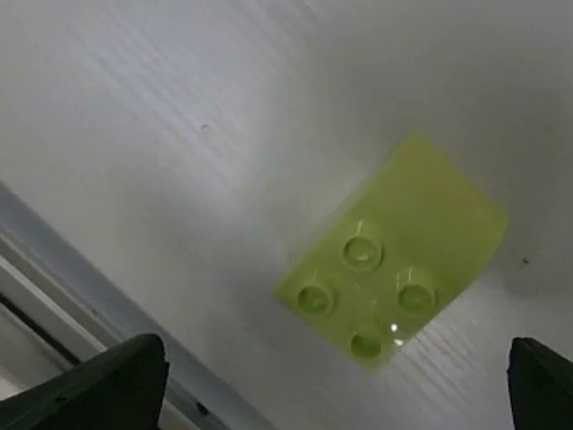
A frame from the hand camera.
measured depth of the small lime-green studded plastic brick at 394,248: 0.14 metres.
nearer the camera, the spot at 240,358 or the spot at 376,240: The spot at 376,240.
the spot at 260,397 camera depth: 0.18 metres.
camera depth of the spot at 472,293: 0.16 metres.
